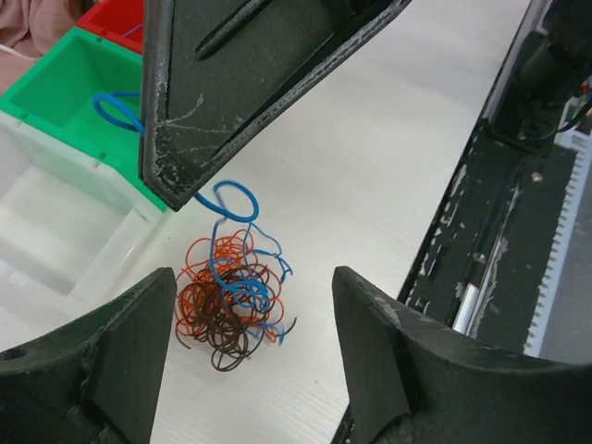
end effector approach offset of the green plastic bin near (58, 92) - 0.294 meters
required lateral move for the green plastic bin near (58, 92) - Left
